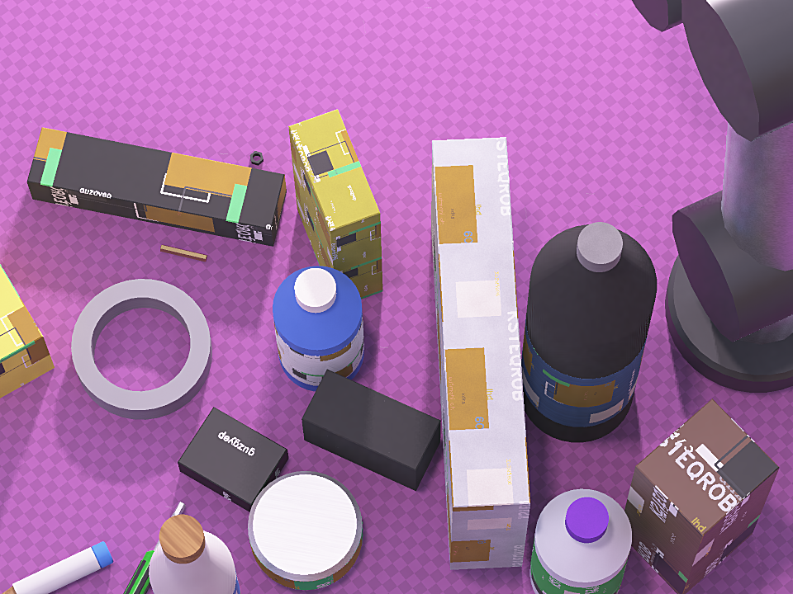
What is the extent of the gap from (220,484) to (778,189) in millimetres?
494

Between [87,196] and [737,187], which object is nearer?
[737,187]

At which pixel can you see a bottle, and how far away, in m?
(586, 331), 1.990 m

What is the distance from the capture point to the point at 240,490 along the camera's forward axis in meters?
2.178

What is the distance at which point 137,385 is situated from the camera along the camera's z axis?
2234 millimetres

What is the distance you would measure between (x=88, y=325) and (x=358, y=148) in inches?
10.19

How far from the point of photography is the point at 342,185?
2.109 metres

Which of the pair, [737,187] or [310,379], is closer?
[737,187]

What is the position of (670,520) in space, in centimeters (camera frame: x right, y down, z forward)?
(19.3, 15.8, 204.9)

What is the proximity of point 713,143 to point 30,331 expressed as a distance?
55.9 cm

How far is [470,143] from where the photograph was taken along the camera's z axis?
2.112m

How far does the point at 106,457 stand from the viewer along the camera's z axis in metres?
2.215

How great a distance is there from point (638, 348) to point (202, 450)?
1.151 ft

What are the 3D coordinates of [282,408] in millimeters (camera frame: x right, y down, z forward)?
(-87, 86, 2227)

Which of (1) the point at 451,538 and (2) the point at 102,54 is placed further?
(2) the point at 102,54

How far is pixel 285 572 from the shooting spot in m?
2.148

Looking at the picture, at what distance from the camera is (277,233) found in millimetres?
2276

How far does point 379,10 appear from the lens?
92.16 inches
